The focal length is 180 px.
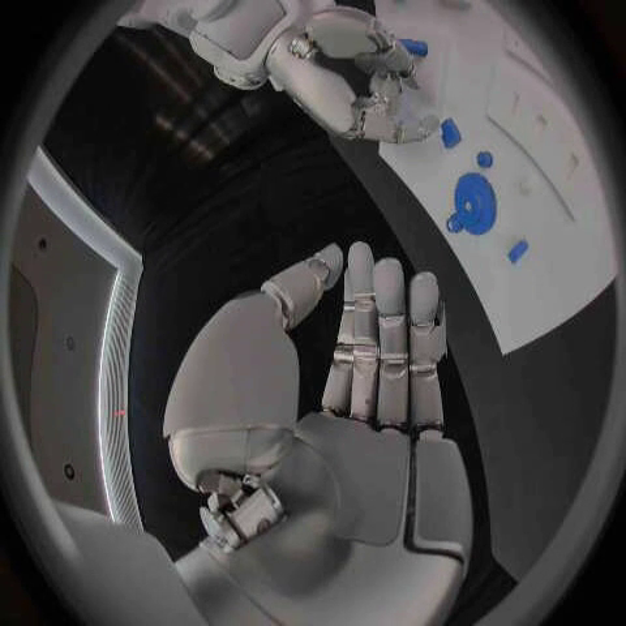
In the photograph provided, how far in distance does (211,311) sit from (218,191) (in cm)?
80.2

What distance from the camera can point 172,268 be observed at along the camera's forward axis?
3.227ft

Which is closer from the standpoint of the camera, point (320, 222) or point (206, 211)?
point (320, 222)

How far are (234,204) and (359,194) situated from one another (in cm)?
77.7

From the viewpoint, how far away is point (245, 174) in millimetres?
1043

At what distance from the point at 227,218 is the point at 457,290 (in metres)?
1.157

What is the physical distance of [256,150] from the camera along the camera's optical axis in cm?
105.9

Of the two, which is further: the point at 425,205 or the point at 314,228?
the point at 314,228

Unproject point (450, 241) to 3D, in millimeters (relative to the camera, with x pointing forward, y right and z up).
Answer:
(216, 209, 89)

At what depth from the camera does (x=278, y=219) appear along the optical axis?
2.794ft

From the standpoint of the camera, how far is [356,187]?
2.615 ft

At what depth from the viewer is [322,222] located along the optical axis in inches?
30.96

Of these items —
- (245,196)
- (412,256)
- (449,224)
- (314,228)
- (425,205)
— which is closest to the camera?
(449,224)

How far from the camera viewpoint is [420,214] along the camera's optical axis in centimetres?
27.5

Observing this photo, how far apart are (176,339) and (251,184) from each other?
2.954 ft

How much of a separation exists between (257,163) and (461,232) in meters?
1.318

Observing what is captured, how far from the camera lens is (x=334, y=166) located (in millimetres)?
890

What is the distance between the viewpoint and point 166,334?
83.9 centimetres

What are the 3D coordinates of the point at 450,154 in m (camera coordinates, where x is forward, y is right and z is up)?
(0.149, 0.174, 0.164)

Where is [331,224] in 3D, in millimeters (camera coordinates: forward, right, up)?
(772, 71, 327)

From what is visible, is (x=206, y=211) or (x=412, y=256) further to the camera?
(x=206, y=211)

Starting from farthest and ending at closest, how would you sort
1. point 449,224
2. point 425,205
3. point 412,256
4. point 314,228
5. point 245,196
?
point 245,196 > point 314,228 > point 412,256 > point 425,205 > point 449,224

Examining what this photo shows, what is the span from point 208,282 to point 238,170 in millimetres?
746
